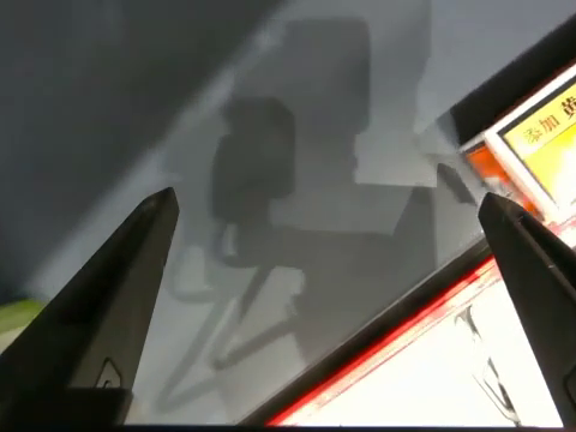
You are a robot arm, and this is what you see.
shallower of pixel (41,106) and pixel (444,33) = pixel (444,33)
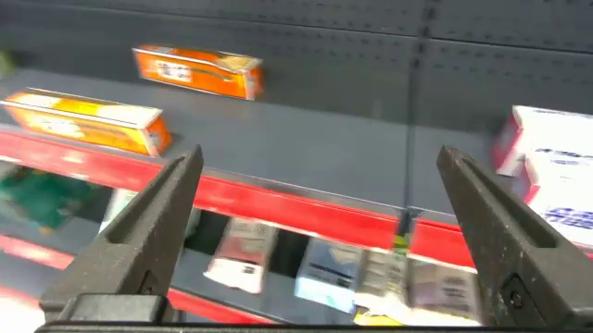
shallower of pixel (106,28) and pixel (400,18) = pixel (400,18)
